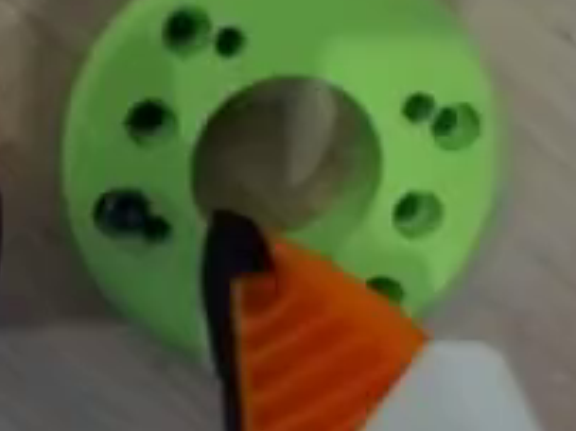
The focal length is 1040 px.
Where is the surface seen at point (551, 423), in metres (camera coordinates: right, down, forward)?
(0.060, 0.048, 0.260)

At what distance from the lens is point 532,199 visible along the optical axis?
243mm

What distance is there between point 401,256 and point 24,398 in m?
0.09

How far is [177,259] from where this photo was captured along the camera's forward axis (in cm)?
20.8

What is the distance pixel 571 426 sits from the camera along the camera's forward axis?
0.857ft

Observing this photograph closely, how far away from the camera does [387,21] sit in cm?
20.5

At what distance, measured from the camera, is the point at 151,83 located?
199 mm

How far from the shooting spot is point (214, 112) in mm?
221

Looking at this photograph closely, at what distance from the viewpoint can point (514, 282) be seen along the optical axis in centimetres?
24.7

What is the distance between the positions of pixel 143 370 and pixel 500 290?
0.269ft

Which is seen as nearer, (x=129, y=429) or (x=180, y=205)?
(x=180, y=205)

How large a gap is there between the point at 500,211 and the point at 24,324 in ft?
0.35

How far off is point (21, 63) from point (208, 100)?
4.2cm

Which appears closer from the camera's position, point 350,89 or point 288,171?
point 350,89

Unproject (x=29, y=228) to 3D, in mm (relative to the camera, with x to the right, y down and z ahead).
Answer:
(-55, 3, 219)

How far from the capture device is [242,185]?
226 mm

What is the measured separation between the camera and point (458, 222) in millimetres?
219

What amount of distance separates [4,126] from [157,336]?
0.06m

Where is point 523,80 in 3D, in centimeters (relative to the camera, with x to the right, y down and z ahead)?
(4.9, -2.9, 23.5)

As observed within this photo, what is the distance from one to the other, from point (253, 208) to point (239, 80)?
3.6 cm
